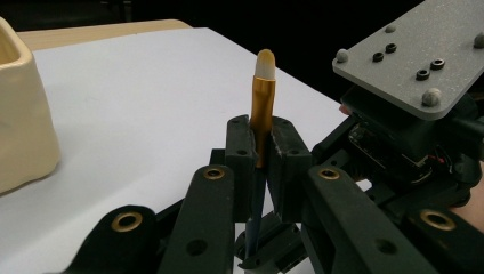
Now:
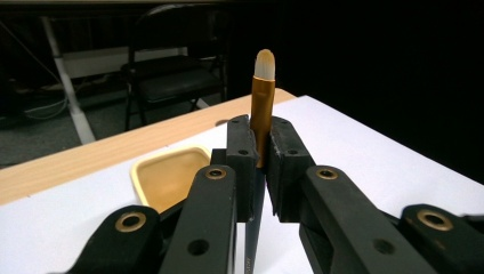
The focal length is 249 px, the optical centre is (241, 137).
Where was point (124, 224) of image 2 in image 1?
on the gripper
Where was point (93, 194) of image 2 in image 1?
out of view
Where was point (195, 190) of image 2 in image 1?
on the gripper
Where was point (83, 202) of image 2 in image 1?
out of view
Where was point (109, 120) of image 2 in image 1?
out of view
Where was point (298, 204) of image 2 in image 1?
on the gripper
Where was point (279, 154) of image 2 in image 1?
on the gripper
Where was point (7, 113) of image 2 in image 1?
out of view
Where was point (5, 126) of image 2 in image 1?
out of view
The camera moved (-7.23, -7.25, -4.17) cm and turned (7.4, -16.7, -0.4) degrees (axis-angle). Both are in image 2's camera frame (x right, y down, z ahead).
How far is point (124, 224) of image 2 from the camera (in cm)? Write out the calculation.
Same point in image 1: it moves with the camera, so can't triangulate
Estimated depth: about 5.9 cm
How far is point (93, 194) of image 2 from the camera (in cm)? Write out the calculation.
Same point in image 1: out of view, so can't triangulate
Estimated depth: about 34.2 cm
